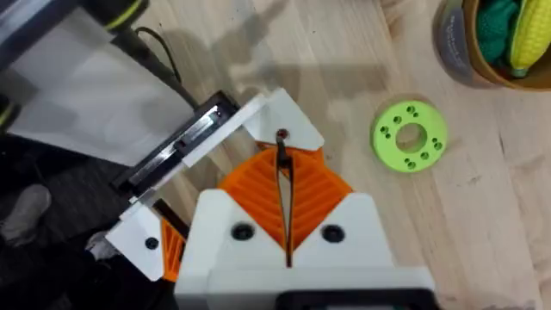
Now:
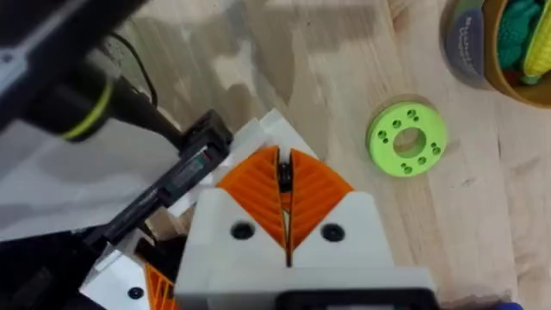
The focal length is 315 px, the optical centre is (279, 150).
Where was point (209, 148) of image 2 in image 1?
[218, 107]
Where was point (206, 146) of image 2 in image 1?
[216, 106]
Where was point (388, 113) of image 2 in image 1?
[389, 110]
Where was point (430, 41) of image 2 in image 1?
[424, 45]
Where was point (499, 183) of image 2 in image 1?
[507, 182]
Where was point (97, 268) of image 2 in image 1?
[121, 217]
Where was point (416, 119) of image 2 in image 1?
[415, 115]
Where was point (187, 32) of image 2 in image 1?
[209, 42]
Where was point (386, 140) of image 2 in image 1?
[388, 136]
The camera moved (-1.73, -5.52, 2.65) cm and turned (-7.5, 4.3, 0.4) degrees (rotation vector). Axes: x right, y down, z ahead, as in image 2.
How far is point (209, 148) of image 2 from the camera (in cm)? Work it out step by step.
In image 1: (218, 107)
Lens distortion: small
Without the rotation = (218, 107) rotated by (7.5, -4.3, -0.4) degrees = (191, 63)
Disparity in y = 63 - 148 = -85 px
Pixels from centre = 63 - 150 = -87 px
Depth = (focal length × move down - pixels from centre × move ahead) / disparity = (315 × (-5.52) - (-87) × 2.65) / (-85) = (-1738.8 - (-230.55)) / (-85) = -1508.25 / (-85) = 17.7 cm
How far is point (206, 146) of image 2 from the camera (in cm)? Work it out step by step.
In image 1: (216, 106)
Lens distortion: small
Without the rotation = (216, 106) rotated by (7.5, -4.3, -0.4) degrees = (188, 62)
Disparity in y = 62 - 146 = -84 px
Pixels from centre = 62 - 150 = -88 px
Depth = (focal length × move down - pixels from centre × move ahead) / disparity = (315 × (-5.52) - (-88) × 2.65) / (-84) = (-1738.8 - (-233.2)) / (-84) = -1505.6 / (-84) = 17.9 cm
